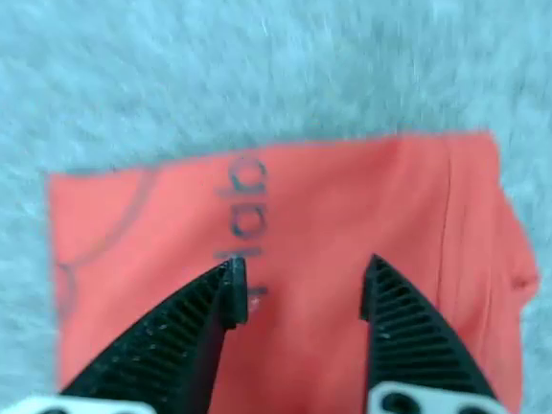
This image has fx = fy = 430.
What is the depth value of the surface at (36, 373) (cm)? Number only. 15.0
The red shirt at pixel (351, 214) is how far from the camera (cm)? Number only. 16.3
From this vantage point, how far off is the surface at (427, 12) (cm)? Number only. 19.2
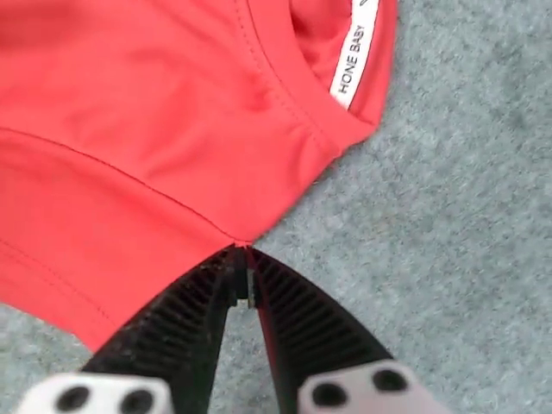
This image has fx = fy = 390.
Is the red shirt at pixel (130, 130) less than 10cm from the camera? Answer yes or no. No.
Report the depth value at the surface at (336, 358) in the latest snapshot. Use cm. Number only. 8.4
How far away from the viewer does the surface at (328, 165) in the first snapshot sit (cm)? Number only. 16.2
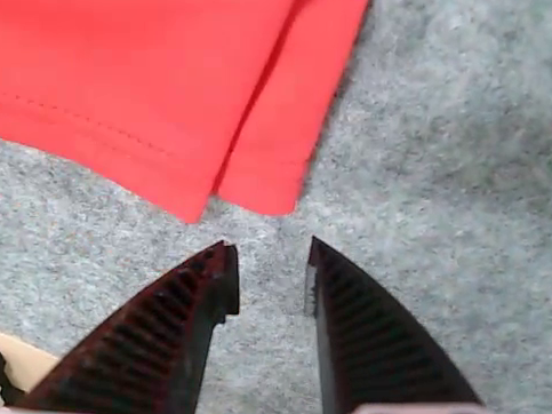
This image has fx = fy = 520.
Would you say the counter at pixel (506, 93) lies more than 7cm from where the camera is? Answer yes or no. Yes.
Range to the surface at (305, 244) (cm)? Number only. 15.9
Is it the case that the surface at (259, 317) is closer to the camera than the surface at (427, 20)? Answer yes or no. No.
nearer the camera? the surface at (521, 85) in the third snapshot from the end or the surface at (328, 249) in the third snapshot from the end surface at (328, 249) in the third snapshot from the end
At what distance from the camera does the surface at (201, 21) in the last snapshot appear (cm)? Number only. 12.5
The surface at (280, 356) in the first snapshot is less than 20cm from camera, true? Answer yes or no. Yes.
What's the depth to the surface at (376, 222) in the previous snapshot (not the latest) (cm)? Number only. 19.7
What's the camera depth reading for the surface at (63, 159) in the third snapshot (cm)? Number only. 15.6
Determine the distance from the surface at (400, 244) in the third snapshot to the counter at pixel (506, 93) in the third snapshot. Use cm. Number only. 5.2
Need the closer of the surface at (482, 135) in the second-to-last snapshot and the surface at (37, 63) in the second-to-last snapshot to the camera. surface at (37, 63) in the second-to-last snapshot
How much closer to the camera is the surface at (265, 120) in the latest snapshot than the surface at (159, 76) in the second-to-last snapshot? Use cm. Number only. 2.7
